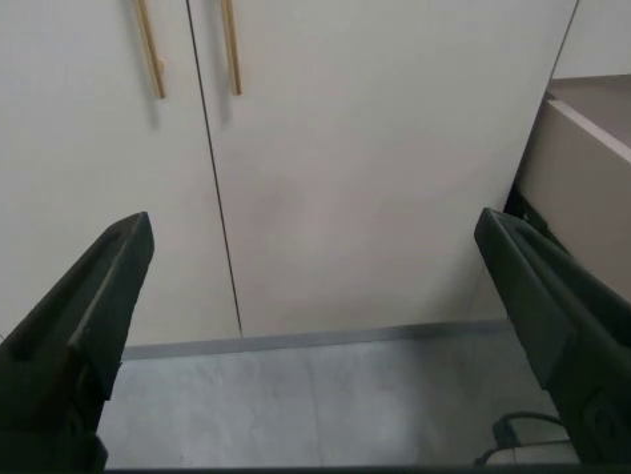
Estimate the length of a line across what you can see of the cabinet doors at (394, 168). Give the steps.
Actual size ≈ 38.6 cm
Edge pixels: (217, 168), (515, 168)
Size in pixels = 515 - 217 = 298 px
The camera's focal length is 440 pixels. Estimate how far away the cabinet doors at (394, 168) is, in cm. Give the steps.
Distance from the camera = focal length * actual size / size in pixels = 440 * 38.6 / 298 = 57.0 cm
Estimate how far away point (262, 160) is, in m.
0.517
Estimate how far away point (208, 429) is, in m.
0.737
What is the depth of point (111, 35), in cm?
40.6
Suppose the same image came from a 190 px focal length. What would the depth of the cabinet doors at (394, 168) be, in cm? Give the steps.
Distance from the camera = focal length * actual size / size in pixels = 190 * 38.6 / 298 = 24.6 cm
